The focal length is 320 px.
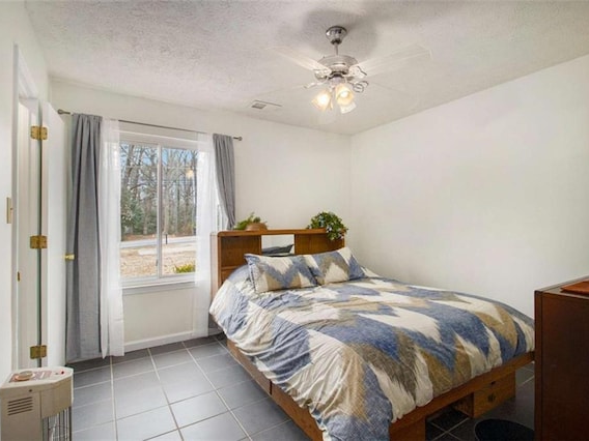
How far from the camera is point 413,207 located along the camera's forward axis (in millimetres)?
3840

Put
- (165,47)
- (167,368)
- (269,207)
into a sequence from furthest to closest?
1. (269,207)
2. (167,368)
3. (165,47)

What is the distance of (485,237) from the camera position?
3124mm

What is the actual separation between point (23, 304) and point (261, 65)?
2391mm

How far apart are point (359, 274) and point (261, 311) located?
136 cm

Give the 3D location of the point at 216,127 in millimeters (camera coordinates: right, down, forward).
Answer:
(-908, -1085, 3795)

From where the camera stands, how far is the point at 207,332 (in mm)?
3643

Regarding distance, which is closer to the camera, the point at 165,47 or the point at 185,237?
the point at 165,47

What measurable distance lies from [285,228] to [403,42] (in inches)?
101

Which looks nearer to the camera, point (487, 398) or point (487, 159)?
point (487, 398)

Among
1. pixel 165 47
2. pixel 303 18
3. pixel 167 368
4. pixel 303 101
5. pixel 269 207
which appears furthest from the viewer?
pixel 269 207

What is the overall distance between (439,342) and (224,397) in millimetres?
1623

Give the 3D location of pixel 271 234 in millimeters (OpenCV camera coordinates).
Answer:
(-259, 160, 3665)

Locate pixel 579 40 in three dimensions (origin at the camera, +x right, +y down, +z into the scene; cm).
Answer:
(206, -130, 222)

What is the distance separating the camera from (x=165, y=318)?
3506mm

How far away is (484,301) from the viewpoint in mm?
2362

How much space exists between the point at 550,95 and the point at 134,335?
4485mm

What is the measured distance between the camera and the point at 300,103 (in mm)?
3489

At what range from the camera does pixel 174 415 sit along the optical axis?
222 cm

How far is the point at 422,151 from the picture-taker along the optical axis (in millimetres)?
3720

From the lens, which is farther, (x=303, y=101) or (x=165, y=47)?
(x=303, y=101)

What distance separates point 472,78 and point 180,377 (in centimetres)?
367

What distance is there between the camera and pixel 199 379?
2.72 meters
